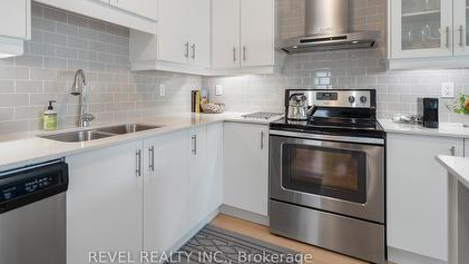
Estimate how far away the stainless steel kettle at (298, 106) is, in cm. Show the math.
Endpoints: (297, 92), (297, 120)
Actual span ~ 25.1 cm
Span in pixels = 120 - 92 = 28 px
Focal length ~ 250 px
Distance = focal length * actual span / span in pixels = 250 * 25.1 / 28 = 224.1 cm
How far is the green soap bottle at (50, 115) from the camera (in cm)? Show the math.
Endpoints: (49, 100), (49, 130)
Actual span ~ 18.8 cm
Span in pixels = 130 - 100 = 30 px
Distance = focal length * actual span / span in pixels = 250 * 18.8 / 30 = 156.7 cm
